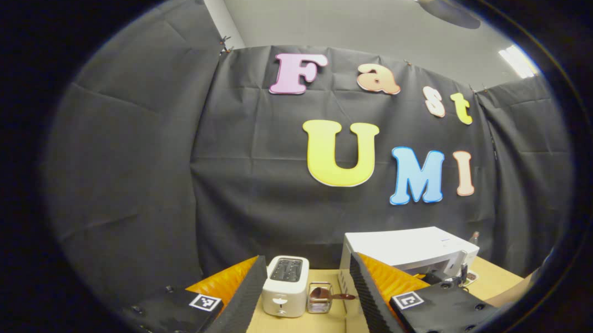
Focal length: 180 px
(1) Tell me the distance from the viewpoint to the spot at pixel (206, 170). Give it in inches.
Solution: 27.4 inches from the camera.
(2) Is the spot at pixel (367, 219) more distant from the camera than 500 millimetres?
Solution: Yes
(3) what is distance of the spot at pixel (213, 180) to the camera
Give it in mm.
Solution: It's about 694 millimetres away.
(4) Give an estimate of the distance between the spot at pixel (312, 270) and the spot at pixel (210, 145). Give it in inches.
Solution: They're about 30.7 inches apart.
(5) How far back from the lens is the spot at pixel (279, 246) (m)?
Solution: It's roughly 0.684 metres from the lens.
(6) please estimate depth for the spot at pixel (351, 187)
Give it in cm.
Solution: Approximately 73.2 centimetres.
